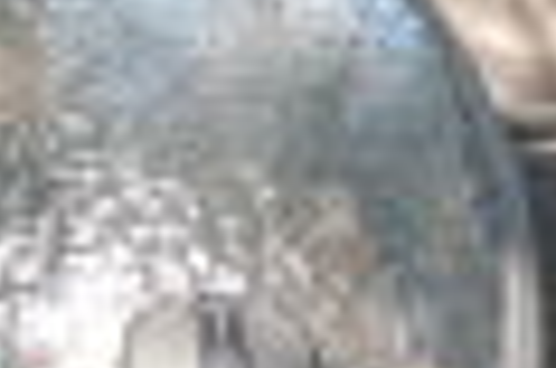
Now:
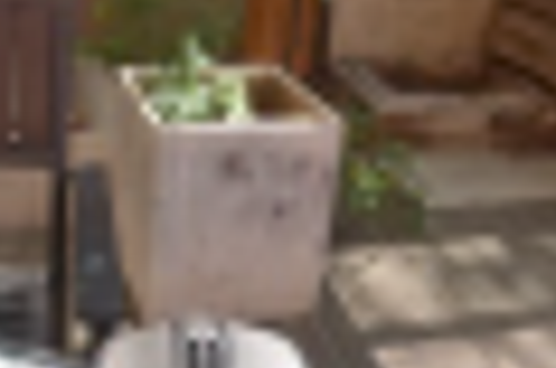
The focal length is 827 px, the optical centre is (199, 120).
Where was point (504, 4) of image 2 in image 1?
out of view
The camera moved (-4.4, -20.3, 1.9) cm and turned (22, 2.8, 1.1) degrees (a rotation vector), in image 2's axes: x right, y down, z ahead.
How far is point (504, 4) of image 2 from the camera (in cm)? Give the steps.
In image 1: out of view, so can't triangulate
Estimated depth ≈ 360.2 cm
